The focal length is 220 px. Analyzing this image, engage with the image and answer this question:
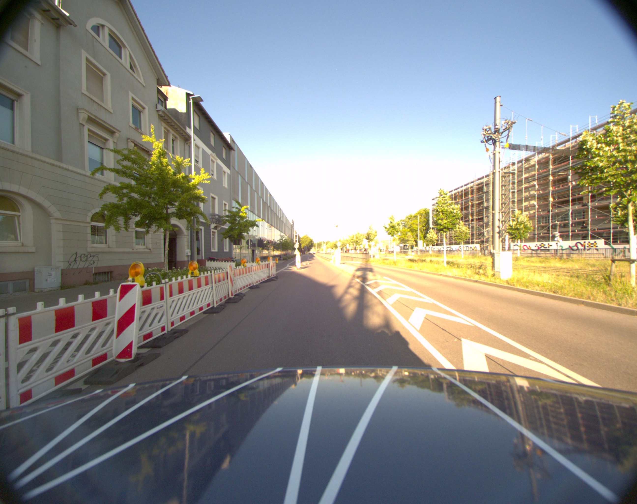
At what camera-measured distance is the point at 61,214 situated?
30.4ft

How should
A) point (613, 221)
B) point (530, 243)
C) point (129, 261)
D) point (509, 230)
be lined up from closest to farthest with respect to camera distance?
point (129, 261) < point (613, 221) < point (509, 230) < point (530, 243)

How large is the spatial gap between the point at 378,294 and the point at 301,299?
2933 millimetres

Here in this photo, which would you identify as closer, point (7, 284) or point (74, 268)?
point (7, 284)

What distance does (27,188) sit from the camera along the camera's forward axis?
26.9 ft

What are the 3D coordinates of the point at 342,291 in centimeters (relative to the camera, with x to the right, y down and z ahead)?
(98, 156, 959)

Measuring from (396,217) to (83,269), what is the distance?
2664 cm

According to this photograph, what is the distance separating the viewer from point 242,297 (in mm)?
8755

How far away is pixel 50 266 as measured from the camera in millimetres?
8980

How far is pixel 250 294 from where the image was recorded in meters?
9.33

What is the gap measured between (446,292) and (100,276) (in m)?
16.0

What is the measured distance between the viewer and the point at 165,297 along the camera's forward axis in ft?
14.1

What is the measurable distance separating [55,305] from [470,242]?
7725 centimetres

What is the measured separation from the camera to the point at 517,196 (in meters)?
49.6

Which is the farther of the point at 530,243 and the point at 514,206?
the point at 514,206

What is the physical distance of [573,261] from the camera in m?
21.6

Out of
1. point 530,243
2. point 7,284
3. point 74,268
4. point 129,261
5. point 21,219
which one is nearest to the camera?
point 7,284

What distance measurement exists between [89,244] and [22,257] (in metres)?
2.35

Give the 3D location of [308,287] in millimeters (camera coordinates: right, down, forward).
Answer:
(-562, 1585, 10855)

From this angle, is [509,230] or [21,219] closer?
[21,219]

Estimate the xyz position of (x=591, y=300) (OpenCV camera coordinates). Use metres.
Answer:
(7.49, 1.27, 6.17)

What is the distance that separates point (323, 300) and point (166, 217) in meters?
7.90

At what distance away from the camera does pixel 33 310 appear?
6593 mm
